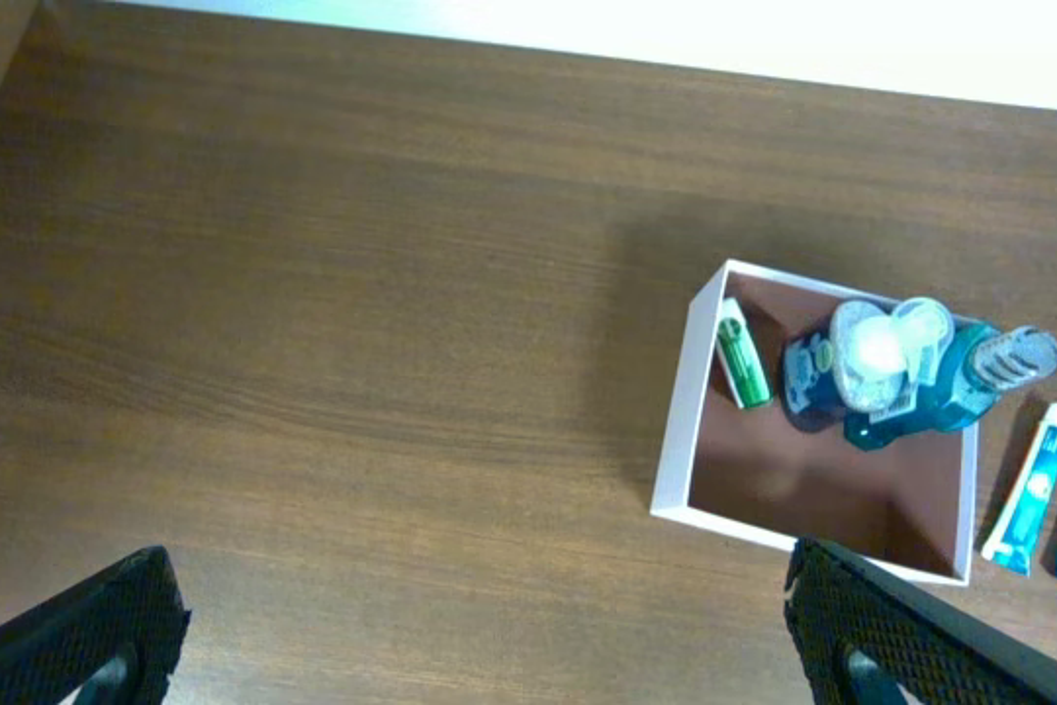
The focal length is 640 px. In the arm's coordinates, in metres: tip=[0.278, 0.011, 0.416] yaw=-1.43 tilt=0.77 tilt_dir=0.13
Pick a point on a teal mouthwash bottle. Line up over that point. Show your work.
Teal mouthwash bottle: pixel (993, 363)
Going straight down, the gripper lands at: (491, 562)
Gap right in the picture ~ 0.302 m
Gap up in the picture ~ 0.117 m
Picture right, in the arm's axes = (cos(yaw), sin(yaw)) = (cos(-1.43), sin(-1.43)) = (0.140, -0.990)
Picture up, in the arm's axes = (-sin(yaw), cos(yaw)) = (0.990, 0.140)
Move = gap right * picture right + gap up * picture up = 0.302 * (0.140, -0.990) + 0.117 * (0.990, 0.140) = (0.158, -0.283) m
New position = tip + move = (0.278, 0.011) + (0.158, -0.283) = (0.436, -0.272) m
Length of the move = sqrt(0.158**2 + (-0.283)**2) = 0.324 m
Lined up before the move (within 0.02 m)? 0.324 >= 0.02, so no
